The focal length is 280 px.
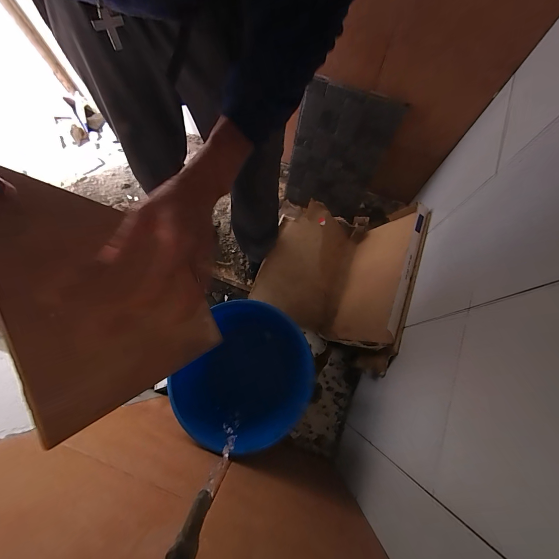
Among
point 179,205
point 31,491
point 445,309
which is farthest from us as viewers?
point 445,309

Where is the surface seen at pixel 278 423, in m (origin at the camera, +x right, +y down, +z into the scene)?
(-0.002, 0.314, 0.610)

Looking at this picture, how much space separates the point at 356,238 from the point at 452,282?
42.2cm

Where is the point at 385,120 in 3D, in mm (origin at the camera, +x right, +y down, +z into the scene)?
(317, -476, 837)

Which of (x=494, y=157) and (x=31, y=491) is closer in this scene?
(x=31, y=491)

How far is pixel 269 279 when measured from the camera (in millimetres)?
987

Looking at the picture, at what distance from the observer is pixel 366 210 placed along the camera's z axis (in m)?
1.156

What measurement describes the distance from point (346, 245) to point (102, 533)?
0.976 m

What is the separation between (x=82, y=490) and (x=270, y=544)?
0.252m

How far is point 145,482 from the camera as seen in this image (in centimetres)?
41.1

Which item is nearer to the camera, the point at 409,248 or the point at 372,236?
the point at 409,248

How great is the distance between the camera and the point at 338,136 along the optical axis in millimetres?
915

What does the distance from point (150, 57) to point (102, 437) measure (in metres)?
0.641

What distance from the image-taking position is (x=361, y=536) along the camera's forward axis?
492 millimetres

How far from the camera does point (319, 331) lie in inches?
37.08

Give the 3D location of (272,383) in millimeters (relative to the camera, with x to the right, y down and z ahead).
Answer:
(-16, 243, 654)

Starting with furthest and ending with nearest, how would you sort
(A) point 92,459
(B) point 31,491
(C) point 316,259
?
(C) point 316,259 > (A) point 92,459 > (B) point 31,491

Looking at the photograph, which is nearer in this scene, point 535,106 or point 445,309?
point 535,106

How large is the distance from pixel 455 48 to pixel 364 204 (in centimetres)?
54.0

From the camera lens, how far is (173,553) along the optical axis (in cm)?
23.6

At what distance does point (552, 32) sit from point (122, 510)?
110.6 cm

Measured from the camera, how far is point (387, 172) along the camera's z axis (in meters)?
0.961

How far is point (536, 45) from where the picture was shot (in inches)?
23.96
